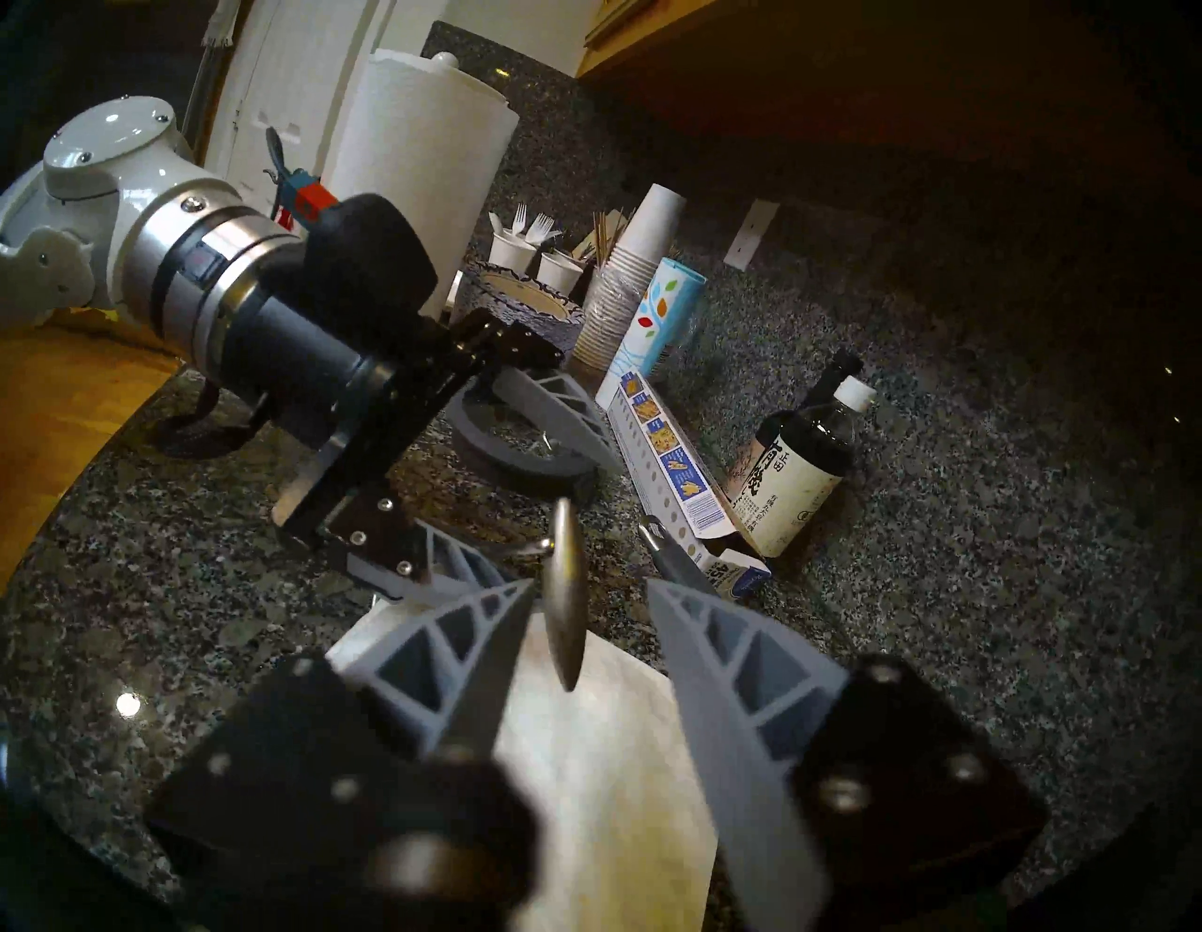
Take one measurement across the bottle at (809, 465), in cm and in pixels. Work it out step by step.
True size: about 6.6 cm
Endpoints: (774, 440), (836, 485)
Apparent size = sqrt((836 - 774)^2 + (485 - 440)^2) = 77 px
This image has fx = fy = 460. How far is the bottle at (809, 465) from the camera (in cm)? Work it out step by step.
Depth = focal length * true size / apparent size = 460 * 6.6 / 77 = 39.4 cm
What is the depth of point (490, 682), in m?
0.085
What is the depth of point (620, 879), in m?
0.147
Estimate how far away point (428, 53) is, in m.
0.763
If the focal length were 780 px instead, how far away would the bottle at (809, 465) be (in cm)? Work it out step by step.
Depth = focal length * true size / apparent size = 780 * 6.6 / 77 = 66.9 cm
